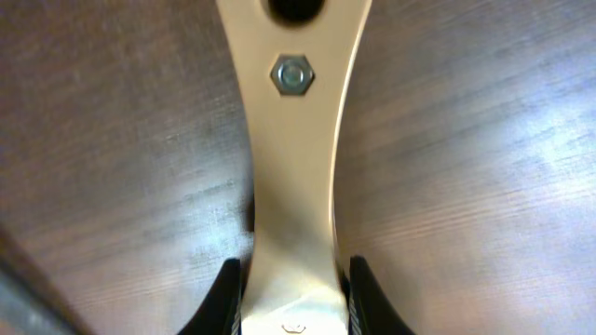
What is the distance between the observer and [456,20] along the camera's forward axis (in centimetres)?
6.4

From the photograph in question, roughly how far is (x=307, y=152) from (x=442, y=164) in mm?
40

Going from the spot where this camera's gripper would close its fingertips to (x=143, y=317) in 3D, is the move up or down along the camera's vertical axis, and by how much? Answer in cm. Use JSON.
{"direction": "down", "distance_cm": 3.6}

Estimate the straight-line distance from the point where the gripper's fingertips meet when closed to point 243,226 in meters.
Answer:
0.023

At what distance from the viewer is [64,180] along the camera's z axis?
0.095 m

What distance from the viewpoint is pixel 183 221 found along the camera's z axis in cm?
10.2

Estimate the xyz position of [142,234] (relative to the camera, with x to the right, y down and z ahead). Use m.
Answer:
(-0.056, 0.023, 0.107)

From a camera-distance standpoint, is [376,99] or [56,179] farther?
[56,179]

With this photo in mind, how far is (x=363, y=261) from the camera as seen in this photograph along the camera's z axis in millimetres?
87

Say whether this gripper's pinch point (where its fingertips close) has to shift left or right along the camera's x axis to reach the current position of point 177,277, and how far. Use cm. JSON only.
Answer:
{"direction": "left", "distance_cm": 4.7}

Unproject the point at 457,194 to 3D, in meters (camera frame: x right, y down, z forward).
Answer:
(0.047, 0.008, 0.089)

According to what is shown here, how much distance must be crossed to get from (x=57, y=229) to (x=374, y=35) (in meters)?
0.123

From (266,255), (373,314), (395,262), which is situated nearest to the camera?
(373,314)

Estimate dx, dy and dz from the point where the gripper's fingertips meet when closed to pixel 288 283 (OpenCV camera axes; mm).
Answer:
(-2, -1, -10)

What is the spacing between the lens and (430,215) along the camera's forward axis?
0.310ft

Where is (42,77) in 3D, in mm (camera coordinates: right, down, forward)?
(-65, -23, 76)

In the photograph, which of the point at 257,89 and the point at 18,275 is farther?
the point at 18,275

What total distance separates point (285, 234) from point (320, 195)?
15 millimetres

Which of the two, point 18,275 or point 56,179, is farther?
point 18,275

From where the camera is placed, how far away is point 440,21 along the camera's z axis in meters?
0.064

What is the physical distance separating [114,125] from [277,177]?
0.048m

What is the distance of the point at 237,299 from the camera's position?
75 mm

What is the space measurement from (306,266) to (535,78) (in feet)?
0.239

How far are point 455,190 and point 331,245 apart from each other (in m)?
0.041

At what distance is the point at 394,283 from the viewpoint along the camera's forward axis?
11.4cm

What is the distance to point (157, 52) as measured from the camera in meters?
0.071

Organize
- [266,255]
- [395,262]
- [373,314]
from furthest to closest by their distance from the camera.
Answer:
[395,262] > [266,255] > [373,314]
